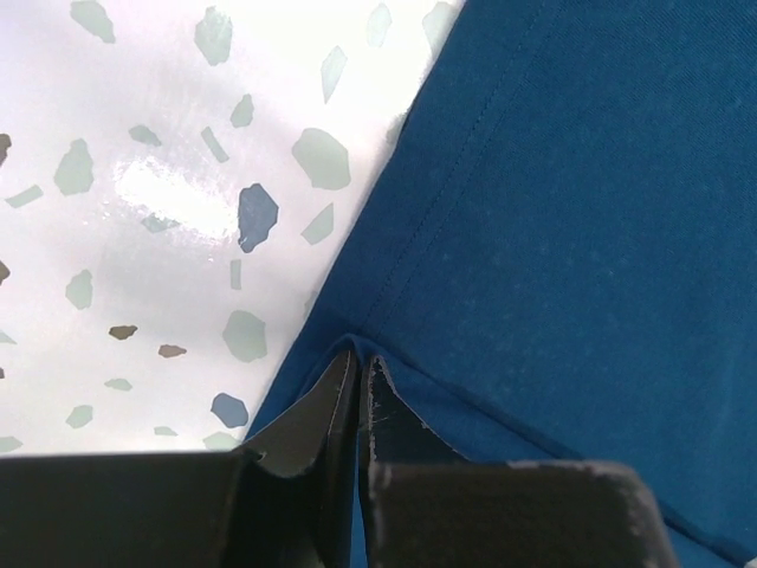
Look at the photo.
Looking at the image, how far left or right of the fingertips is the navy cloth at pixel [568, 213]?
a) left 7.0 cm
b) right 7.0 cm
b
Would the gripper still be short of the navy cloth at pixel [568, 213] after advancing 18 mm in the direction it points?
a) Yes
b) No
a
